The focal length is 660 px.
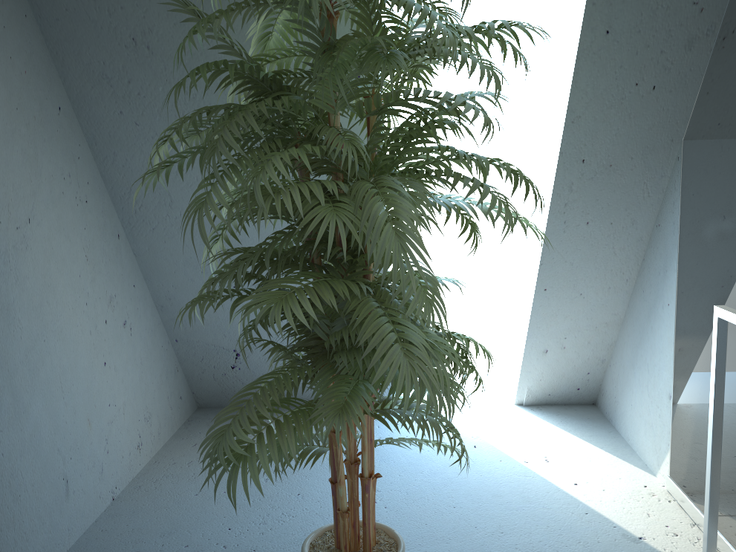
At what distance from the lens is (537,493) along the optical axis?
262cm

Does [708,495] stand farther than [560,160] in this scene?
No

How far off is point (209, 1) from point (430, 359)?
1448 millimetres

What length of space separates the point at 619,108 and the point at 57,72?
198 centimetres

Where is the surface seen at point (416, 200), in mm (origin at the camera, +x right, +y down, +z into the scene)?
(102, -160, 1391)

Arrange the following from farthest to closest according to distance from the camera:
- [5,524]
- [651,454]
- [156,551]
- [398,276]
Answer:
[651,454], [156,551], [5,524], [398,276]

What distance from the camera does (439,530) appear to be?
237 centimetres

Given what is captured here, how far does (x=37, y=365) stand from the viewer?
214 cm

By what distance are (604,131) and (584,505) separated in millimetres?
1407

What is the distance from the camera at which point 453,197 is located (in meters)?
1.71

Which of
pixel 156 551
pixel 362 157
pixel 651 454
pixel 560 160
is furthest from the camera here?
pixel 651 454

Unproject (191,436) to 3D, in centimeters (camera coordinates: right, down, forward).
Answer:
(-89, 81, 332)

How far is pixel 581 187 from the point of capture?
2.58m

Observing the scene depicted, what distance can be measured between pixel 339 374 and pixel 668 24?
158 centimetres

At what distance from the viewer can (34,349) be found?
2.12 metres

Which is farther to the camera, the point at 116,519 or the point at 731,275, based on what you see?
the point at 116,519

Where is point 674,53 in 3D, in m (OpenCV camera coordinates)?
(1.02, -0.74, 2.19)

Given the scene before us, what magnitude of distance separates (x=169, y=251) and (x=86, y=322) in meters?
0.54

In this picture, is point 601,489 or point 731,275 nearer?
point 731,275

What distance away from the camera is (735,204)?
2037mm

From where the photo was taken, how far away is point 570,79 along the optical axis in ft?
7.48

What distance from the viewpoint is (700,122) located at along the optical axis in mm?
2265

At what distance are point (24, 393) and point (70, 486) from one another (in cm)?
46
